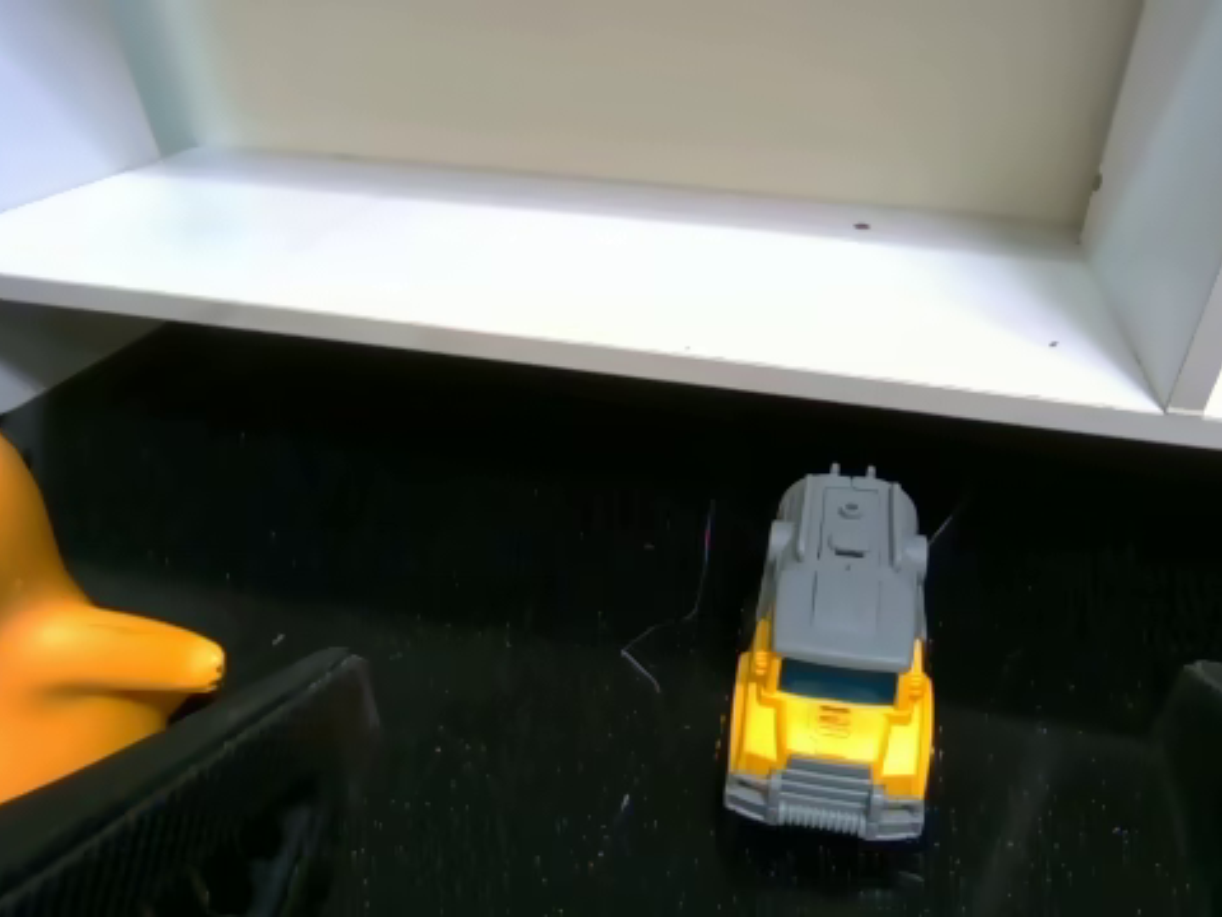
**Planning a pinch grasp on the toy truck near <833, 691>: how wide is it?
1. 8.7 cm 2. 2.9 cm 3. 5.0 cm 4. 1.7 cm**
3

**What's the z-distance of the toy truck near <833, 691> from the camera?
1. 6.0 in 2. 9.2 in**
2

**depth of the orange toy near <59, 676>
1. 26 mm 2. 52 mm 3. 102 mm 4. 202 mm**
4

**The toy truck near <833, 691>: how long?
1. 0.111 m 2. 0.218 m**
1

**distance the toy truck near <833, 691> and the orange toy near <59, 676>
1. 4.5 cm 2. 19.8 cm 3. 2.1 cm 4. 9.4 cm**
2

